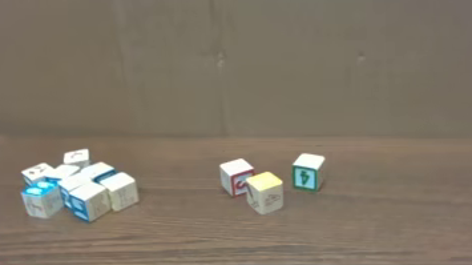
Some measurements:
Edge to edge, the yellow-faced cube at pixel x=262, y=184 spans 3.6 centimetres.
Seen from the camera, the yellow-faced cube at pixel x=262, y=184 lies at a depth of 45.4 centimetres.
